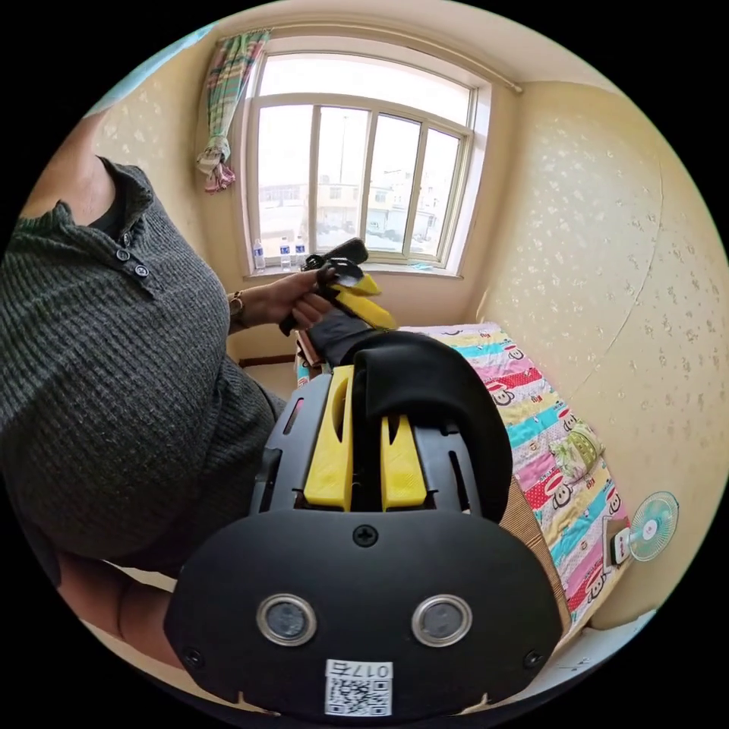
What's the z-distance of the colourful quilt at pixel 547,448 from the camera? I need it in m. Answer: 1.28
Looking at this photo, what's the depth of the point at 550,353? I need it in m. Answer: 1.76
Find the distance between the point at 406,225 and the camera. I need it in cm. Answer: 222
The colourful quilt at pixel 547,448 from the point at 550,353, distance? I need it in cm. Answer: 108
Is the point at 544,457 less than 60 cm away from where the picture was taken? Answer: no
